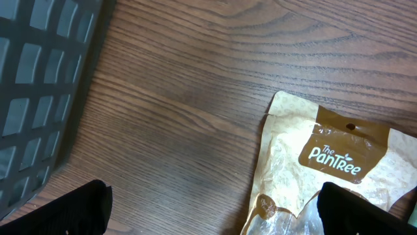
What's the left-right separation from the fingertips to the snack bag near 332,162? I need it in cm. Estimate: 12.2 cm to the right.
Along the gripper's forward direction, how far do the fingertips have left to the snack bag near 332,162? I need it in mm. Roughly 97 mm.
